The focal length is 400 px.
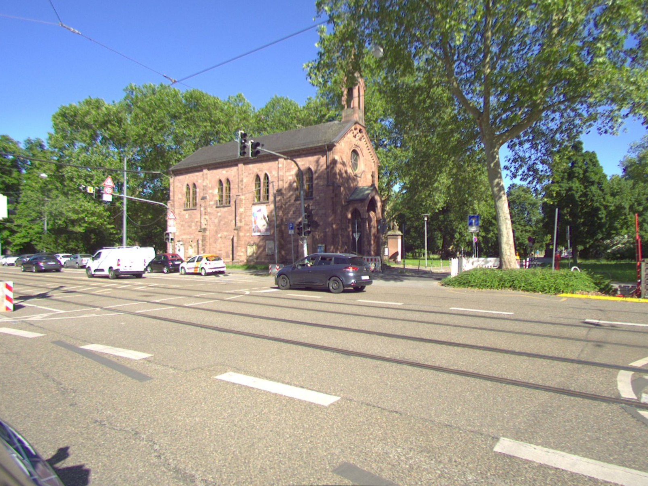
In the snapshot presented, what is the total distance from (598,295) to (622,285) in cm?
389

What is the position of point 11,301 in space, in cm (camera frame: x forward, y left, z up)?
(1050, 792, -143)

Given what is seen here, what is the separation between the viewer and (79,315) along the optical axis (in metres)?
11.1

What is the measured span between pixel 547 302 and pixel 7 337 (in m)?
14.9

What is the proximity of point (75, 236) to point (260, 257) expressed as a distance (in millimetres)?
41579

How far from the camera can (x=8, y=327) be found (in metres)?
9.18

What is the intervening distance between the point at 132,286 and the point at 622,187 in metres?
60.8

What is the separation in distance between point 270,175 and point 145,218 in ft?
110

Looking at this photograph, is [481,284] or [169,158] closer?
[481,284]

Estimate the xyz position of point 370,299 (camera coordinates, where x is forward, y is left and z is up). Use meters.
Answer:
(14.21, -1.65, -1.94)

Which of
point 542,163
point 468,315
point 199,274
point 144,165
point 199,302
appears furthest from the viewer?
point 144,165

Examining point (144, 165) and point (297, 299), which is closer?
point (297, 299)

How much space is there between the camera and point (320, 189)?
32043 millimetres

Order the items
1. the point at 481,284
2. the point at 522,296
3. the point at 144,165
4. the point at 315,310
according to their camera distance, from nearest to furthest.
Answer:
the point at 315,310 < the point at 522,296 < the point at 481,284 < the point at 144,165

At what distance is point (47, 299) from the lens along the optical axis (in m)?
15.9

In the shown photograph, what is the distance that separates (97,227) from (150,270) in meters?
32.1

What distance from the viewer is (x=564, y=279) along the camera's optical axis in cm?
1490

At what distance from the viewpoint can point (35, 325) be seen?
9.51m

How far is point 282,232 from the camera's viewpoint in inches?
1325

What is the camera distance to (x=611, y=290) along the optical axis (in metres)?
14.5

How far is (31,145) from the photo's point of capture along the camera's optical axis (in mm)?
66215

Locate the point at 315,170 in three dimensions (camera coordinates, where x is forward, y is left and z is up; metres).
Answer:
(32.31, 0.64, 5.62)

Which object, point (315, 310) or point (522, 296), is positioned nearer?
point (315, 310)
